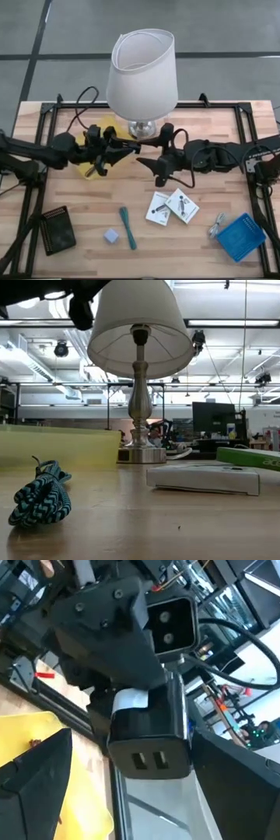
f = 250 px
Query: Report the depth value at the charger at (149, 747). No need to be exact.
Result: 10 centimetres
